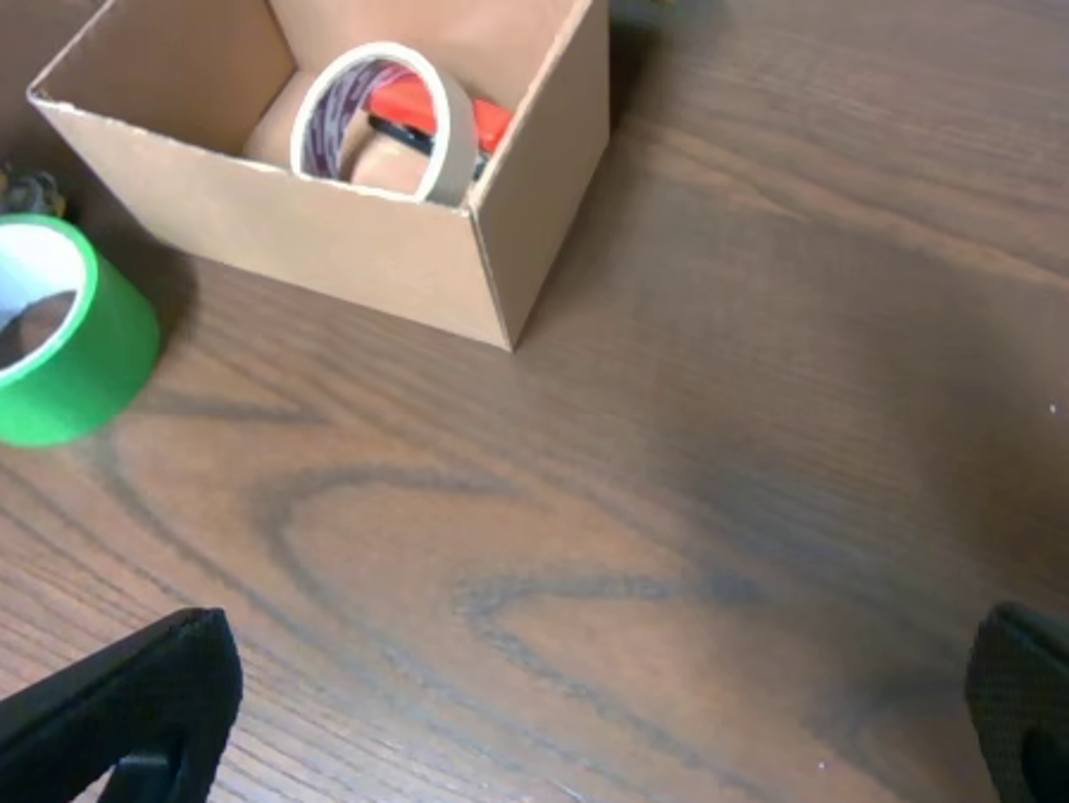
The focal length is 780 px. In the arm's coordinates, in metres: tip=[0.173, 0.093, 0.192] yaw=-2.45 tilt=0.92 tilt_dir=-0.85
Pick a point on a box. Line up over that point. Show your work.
Box: at (172, 86)
Spot straight below the gripper: (622, 752)
Offset right in the image ≈ -0.205 m
Offset up in the image ≈ 0.273 m
Image right, in the arm's axes = (cos(yaw), sin(yaw)) = (cos(-2.45), sin(-2.45)) = (-0.770, -0.638)
Image up, in the arm's axes = (-sin(yaw), cos(yaw)) = (0.638, -0.770)
Move = offset right * image right + offset up * image up = -0.205 * (-0.770, -0.638) + 0.273 * (0.638, -0.770) = (0.332, -0.079) m
Target = tip + move = (0.173, 0.093) + (0.332, -0.079) = (0.505, 0.014) m
Length of the move = sqrt(0.332^2 + (-0.079)^2) = 0.341 m
Lined up before moving (within 0.02 m)? 0.341 >= 0.02, so no
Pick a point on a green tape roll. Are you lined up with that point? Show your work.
Green tape roll: at (15, 258)
Spot straight below the gripper: (622, 752)
Offset right in the image ≈ -0.270 m
Offset up in the image ≈ 0.195 m
Image right, in the arm's axes = (cos(yaw), sin(yaw)) = (cos(-2.45), sin(-2.45)) = (-0.770, -0.638)
Image up, in the arm's axes = (-sin(yaw), cos(yaw)) = (0.638, -0.770)
Move = offset right * image right + offset up * image up = -0.270 * (-0.770, -0.638) + 0.195 * (0.638, -0.770) = (0.332, 0.022) m
Target = tip + move = (0.173, 0.093) + (0.332, 0.022) = (0.505, 0.115) m
Length of the move = sqrt(0.332^2 + 0.022^2) = 0.333 m
Lined up (within 0.02 m)? 0.333 >= 0.02, so no
